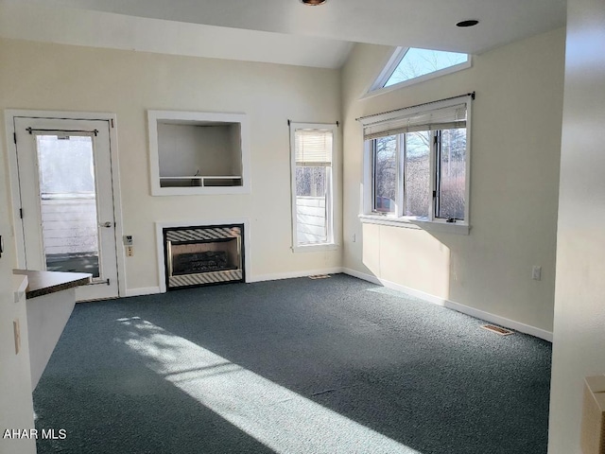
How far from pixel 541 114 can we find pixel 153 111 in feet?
13.7

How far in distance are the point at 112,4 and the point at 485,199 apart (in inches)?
137

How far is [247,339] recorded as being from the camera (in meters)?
3.75

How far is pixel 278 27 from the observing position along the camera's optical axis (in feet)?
11.4

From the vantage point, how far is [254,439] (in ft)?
7.39

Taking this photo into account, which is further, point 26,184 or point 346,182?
point 346,182

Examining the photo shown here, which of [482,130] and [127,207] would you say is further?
[127,207]

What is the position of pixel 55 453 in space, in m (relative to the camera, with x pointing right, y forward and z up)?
(-1.23, 2.15, -1.13)

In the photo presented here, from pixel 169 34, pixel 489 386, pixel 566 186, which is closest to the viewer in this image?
pixel 566 186

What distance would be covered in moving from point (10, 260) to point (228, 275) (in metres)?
4.62

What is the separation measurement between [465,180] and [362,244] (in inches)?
78.4

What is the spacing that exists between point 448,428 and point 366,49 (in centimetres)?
478

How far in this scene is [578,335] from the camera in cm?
107

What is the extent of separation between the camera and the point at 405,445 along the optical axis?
2.18 m

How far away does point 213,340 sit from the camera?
12.2ft

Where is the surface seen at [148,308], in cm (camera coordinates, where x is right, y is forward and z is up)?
(-169, 476, -90)

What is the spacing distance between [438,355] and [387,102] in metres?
3.22

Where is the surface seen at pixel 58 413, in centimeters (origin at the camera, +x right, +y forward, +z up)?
(-144, 254, -110)

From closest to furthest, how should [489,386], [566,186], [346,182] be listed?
[566,186]
[489,386]
[346,182]

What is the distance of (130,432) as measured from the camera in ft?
7.67

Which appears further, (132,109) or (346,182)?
(346,182)

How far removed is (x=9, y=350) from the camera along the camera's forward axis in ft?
3.89

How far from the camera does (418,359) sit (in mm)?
3250
